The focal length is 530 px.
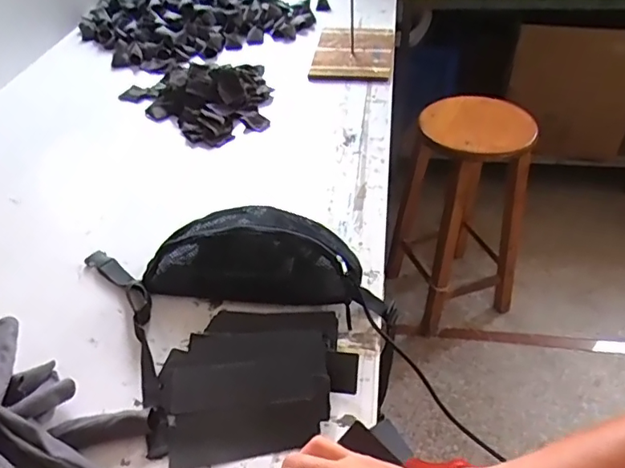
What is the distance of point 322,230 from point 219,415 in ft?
0.94

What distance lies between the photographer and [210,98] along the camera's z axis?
104.7 cm

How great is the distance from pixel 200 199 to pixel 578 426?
1.20 meters

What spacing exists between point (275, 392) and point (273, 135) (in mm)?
570

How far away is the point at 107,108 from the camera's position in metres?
1.12

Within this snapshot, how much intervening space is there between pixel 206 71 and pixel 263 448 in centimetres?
78.9

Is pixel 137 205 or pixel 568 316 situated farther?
pixel 568 316

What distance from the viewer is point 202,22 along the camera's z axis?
4.404ft

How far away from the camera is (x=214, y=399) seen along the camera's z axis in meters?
0.57

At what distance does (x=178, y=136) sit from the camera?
1.00m

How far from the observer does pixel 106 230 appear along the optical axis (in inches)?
32.48

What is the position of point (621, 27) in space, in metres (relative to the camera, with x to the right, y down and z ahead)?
(0.922, -0.617, 1.589)

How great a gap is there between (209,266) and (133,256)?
0.433 ft

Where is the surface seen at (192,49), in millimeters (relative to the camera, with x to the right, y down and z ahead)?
(-293, -453, 1305)

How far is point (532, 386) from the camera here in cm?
145.8

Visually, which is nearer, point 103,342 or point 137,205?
point 103,342

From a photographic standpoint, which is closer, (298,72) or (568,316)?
(298,72)

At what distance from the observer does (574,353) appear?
1.56 metres

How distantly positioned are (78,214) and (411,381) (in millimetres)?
966

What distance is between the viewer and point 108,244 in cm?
79.6

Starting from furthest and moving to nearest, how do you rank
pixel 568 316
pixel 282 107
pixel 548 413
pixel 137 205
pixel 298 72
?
pixel 568 316 > pixel 548 413 > pixel 298 72 > pixel 282 107 > pixel 137 205

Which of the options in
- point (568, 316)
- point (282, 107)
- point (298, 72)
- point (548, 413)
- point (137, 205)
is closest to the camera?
point (137, 205)

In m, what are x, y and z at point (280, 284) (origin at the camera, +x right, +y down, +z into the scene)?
(-0.043, 0.068, 0.708)
